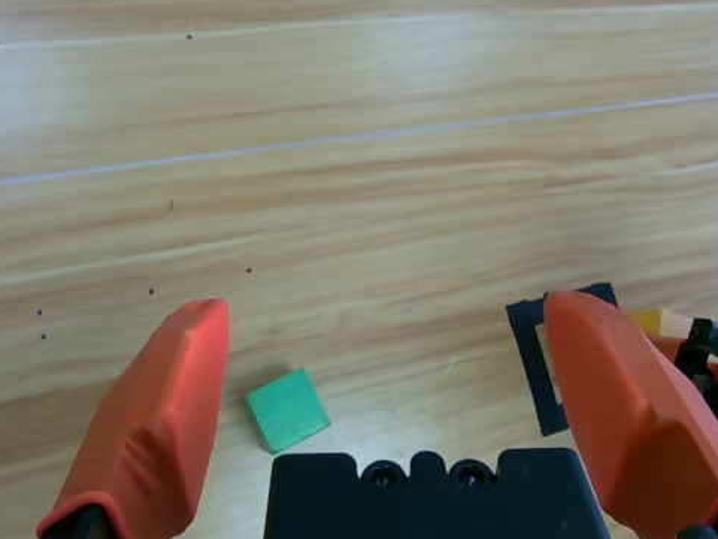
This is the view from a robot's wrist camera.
> How far off is point (x=306, y=226) from whoever took this picture?
0.434 metres.
> is point (x=466, y=256) closer than 0.65 metres to the camera
(yes/no)
Yes.
> If I'm looking through this camera, how far away is point (x=524, y=75)?
0.521 metres.
> Let me know the depth of point (x=654, y=447).
0.096 metres.
> Q: distance between point (x=524, y=75) and point (x=14, y=382)?
0.463 metres.
> I'm checking: point (x=14, y=382) further than 0.2 metres from the camera? (yes/no)
Yes.
> point (x=54, y=457) further than 0.15 metres from cam
(yes/no)
Yes.
> Point (x=654, y=447) from point (x=466, y=256), distance?
0.370 metres.
